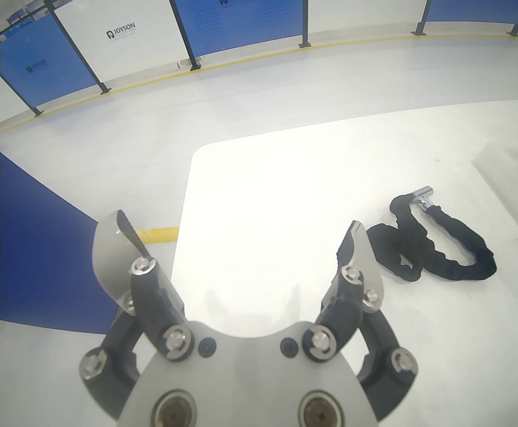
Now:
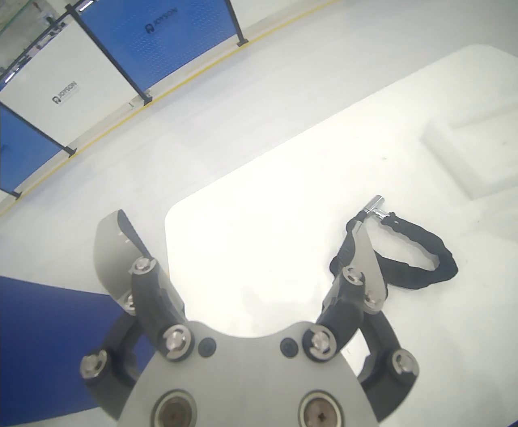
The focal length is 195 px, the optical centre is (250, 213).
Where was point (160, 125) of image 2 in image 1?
[200, 93]
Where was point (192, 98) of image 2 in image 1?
[239, 78]
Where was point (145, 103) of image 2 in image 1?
[192, 69]
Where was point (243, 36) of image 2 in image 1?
[307, 40]
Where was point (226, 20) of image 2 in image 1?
[296, 18]
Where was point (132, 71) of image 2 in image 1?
[191, 34]
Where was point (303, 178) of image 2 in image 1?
[351, 154]
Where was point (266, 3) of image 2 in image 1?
[339, 16]
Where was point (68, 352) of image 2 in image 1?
[39, 259]
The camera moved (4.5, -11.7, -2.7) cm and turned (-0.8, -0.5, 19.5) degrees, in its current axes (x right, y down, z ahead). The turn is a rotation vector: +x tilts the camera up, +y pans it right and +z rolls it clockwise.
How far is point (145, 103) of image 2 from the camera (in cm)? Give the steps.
Same point in image 1: (192, 69)
Lens distortion: too large to triangulate
Estimated depth ≈ 251.5 cm
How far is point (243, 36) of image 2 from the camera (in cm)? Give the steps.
Same point in image 1: (307, 40)
Lens distortion: too large to triangulate
Estimated depth ≈ 228.1 cm
